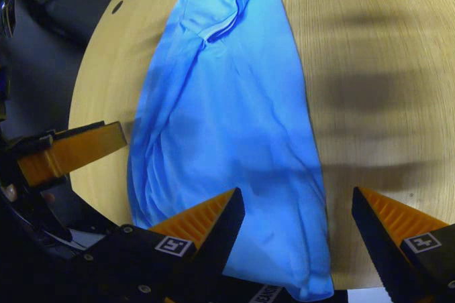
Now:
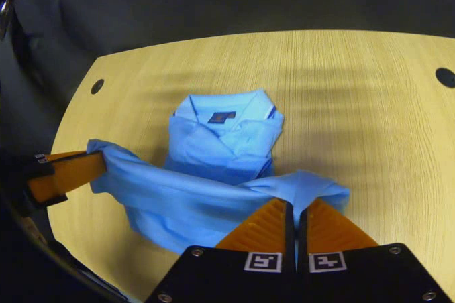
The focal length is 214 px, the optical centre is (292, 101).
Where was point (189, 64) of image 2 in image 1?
out of view
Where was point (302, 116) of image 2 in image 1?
out of view
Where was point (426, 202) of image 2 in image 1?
out of view
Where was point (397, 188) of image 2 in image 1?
out of view
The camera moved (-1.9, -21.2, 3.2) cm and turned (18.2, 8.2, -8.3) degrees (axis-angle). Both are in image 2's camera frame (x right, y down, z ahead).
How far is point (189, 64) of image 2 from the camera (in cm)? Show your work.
Match in image 1: out of view, so can't triangulate
Depth by eye ≈ 43.4 cm
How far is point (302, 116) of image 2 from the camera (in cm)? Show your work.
Match in image 1: out of view, so can't triangulate
Depth by eye ≈ 32.0 cm
